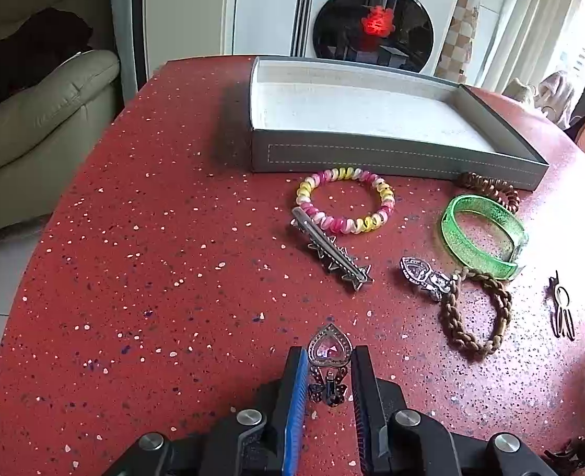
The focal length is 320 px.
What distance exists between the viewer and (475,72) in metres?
1.310

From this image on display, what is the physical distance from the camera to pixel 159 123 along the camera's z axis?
30.4 centimetres

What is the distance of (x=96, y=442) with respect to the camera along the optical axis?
108 mm

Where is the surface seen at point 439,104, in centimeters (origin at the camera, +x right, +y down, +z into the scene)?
(20.0, -19.5, 39.5)

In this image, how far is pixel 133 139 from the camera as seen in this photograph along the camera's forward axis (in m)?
0.281

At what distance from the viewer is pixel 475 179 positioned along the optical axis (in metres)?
0.229

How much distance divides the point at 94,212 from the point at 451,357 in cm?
25.6

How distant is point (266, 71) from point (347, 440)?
0.395 m

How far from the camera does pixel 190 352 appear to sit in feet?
0.472

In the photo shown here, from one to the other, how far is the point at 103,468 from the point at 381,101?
0.424 meters

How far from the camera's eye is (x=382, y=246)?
0.198m

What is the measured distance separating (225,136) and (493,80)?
1.343 m

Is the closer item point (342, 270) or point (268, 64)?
point (342, 270)

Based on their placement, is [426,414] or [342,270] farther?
[342,270]

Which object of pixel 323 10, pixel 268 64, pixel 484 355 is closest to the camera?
pixel 484 355

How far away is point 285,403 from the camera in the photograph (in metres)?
0.078

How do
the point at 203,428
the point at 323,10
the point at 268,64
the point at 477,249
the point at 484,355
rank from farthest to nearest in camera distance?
the point at 323,10 → the point at 268,64 → the point at 477,249 → the point at 484,355 → the point at 203,428

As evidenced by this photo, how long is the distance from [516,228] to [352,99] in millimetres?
239

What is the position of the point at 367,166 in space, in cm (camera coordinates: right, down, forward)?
(5.7, -5.7, 24.4)

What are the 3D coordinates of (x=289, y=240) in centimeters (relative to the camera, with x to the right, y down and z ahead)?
(-0.2, 0.1, 19.6)

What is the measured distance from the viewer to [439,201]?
0.778 feet

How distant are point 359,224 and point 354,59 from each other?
4.069ft

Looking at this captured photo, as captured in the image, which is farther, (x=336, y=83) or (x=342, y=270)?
(x=336, y=83)
